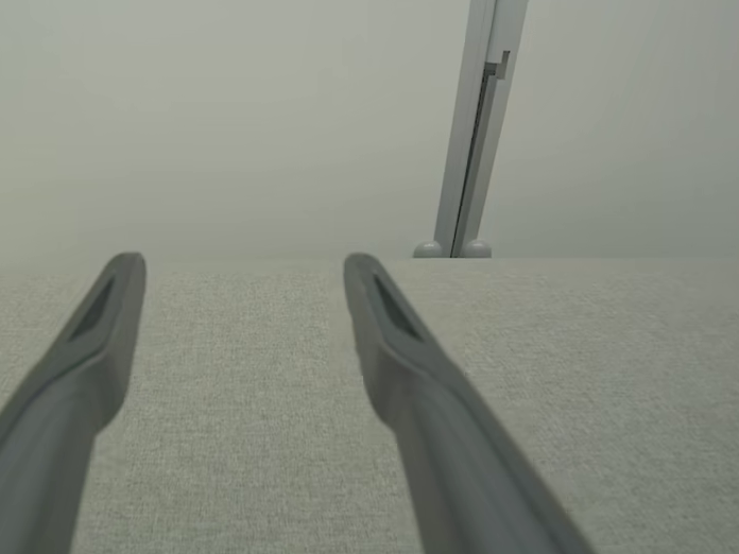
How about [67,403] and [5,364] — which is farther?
[5,364]

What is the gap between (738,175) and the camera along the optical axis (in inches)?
32.25

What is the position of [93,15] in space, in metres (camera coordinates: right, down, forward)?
(-0.327, -0.316, 0.551)

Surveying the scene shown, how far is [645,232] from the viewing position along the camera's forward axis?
2.775ft

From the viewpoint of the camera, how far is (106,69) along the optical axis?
58.6 centimetres

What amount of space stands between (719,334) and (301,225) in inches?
19.27

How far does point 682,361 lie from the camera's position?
0.359m

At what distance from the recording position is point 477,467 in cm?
6.9

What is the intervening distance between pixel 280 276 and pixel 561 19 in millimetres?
498

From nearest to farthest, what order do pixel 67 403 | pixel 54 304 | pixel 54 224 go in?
pixel 67 403, pixel 54 304, pixel 54 224

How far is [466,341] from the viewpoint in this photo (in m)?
0.355

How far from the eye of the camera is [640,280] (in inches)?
17.88

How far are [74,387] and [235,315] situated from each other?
0.298m

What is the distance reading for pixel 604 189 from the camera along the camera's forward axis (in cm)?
79.7

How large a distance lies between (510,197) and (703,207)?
28.1 cm

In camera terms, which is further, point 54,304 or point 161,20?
point 161,20

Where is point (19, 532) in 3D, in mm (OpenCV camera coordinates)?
(-38, 28, 52)

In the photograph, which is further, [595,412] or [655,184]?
[655,184]

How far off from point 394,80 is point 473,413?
0.644 meters

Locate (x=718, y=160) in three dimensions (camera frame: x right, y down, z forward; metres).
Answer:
(0.470, -0.162, 0.801)

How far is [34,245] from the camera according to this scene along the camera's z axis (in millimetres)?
689

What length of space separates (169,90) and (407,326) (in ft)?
2.080

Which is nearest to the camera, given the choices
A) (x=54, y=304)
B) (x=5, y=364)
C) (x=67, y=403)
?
(x=67, y=403)
